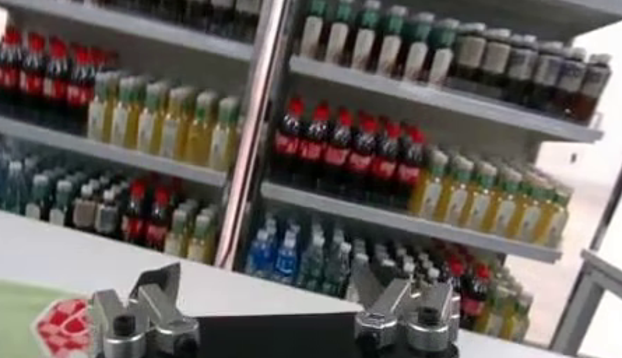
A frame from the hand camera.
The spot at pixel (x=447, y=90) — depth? ~132 centimetres
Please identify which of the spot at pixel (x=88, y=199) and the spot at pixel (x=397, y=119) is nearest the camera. the spot at pixel (x=88, y=199)
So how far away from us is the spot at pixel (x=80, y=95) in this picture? ~126 centimetres
